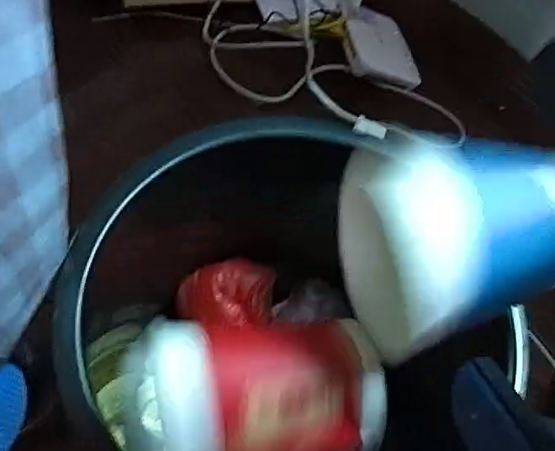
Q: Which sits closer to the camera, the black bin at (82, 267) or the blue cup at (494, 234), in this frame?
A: The nearer one is the blue cup.
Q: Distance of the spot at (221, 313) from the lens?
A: Somewhere near 36.4 centimetres.
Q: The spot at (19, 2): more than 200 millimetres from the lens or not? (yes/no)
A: No
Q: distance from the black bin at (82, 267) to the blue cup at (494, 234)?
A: About 17.4 centimetres, straight-line.
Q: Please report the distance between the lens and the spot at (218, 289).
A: About 36.4 centimetres.
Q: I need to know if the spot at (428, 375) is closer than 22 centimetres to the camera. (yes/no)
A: No
